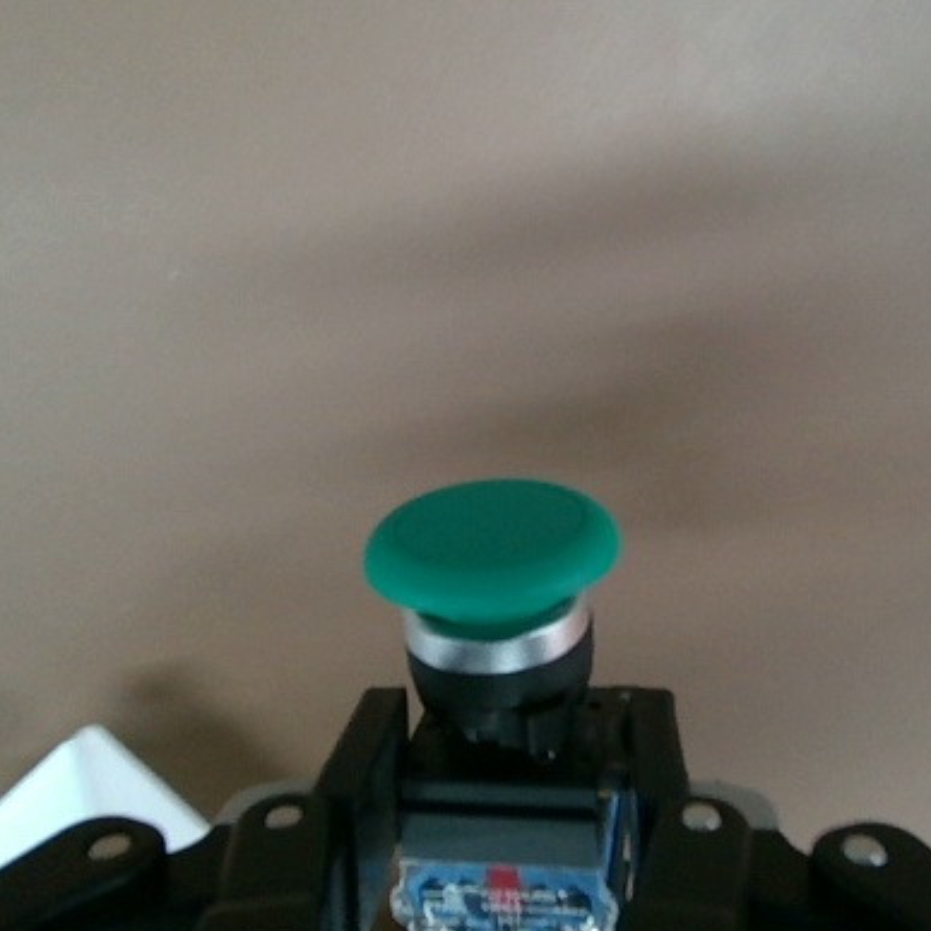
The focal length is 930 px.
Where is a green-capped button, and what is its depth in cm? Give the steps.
Location: (484, 554)
Endpoints: (365, 575), (616, 531)
Size in pixels = √((616 − 365)² + (575 − 531)²) = 255 px
Actual size ≈ 3.8 cm
Distance from the camera = focal length × actual size ÷ size in pixels = 930 × 3.8 ÷ 255 = 13.9 cm
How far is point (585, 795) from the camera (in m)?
0.14
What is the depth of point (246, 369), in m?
0.40
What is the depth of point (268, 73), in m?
0.36
